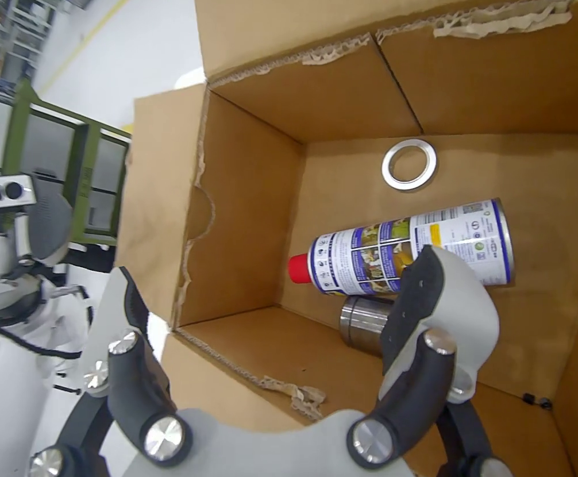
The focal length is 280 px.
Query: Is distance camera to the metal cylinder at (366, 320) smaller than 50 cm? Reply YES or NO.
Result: YES.
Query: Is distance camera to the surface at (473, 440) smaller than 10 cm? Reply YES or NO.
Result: YES.
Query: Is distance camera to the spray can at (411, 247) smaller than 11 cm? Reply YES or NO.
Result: NO.
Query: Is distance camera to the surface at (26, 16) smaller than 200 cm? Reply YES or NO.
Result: NO.
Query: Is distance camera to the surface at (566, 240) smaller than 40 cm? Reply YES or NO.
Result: YES.
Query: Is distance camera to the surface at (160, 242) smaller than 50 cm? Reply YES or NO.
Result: YES.
